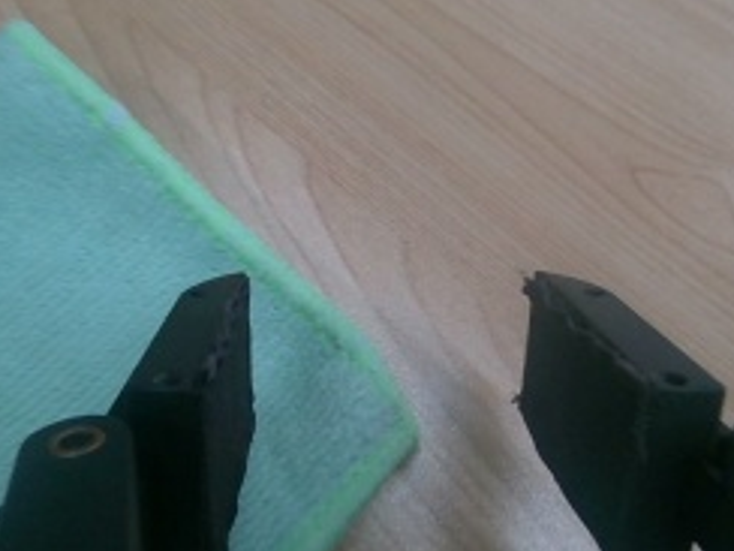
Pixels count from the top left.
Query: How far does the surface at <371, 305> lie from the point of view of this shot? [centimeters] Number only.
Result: 13.7
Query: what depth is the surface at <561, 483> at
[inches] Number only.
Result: 3.5
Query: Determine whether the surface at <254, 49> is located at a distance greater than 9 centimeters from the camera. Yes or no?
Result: yes
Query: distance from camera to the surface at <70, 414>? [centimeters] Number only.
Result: 10.5
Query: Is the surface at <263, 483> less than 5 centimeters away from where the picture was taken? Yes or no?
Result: no
